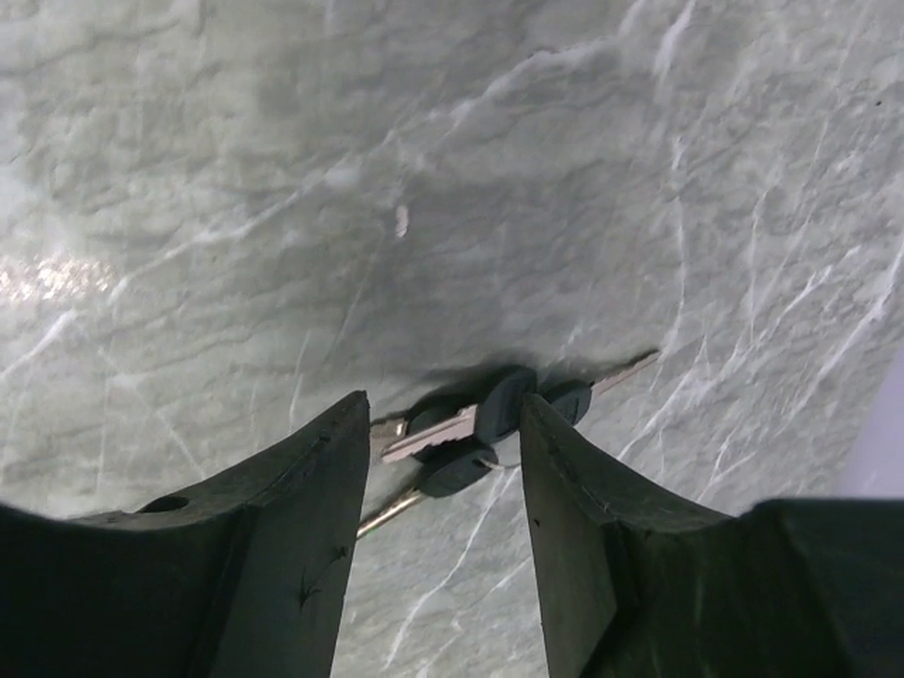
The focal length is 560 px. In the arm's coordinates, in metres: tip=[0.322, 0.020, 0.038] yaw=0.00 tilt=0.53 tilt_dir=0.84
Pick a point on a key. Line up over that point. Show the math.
Key: at (466, 459)
Where the gripper would land: (412, 355)
Gap right in the image ≈ 0.014 m
Gap up in the image ≈ -0.037 m
Image right, in the arm's axes = (cos(yaw), sin(yaw)) = (cos(0.00), sin(0.00)) = (1.000, 0.000)
Image up, in the arm's axes = (-sin(yaw), cos(yaw)) = (0.000, 1.000)
Move = gap right × image right + gap up × image up = 0.014 × (1.000, 0.000) + (-0.037) × (0.000, 1.000) = (0.014, -0.037) m
New position = tip + move = (0.322, 0.020) + (0.014, -0.037) = (0.336, -0.017) m
Distance to move = √(0.014² + (-0.037)²) = 0.040 m
Already lined up (within 0.02 m)? 0.040 ≥ 0.02, so no
